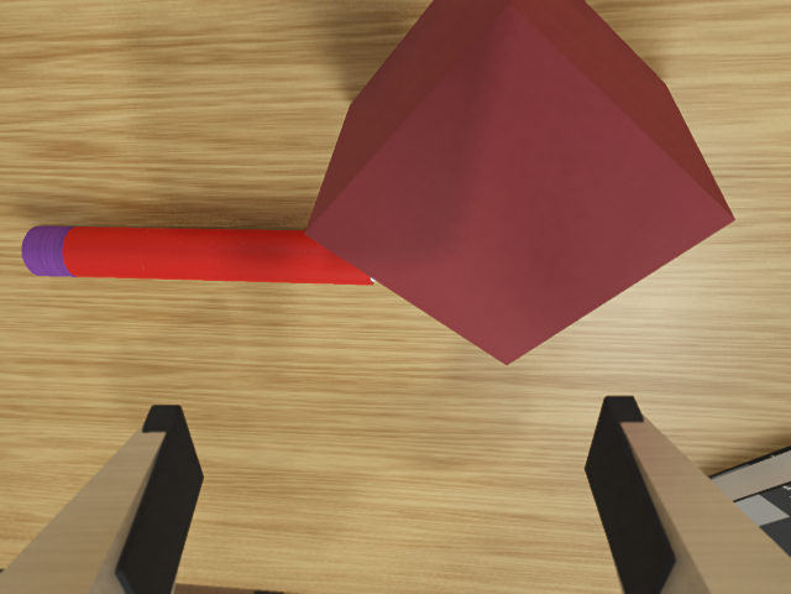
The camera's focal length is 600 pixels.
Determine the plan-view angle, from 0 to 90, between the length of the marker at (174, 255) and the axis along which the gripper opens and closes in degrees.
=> 3 deg
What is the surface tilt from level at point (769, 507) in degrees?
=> 0 deg
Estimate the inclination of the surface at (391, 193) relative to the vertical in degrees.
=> 90 deg
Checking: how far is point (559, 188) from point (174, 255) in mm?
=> 113 millimeters
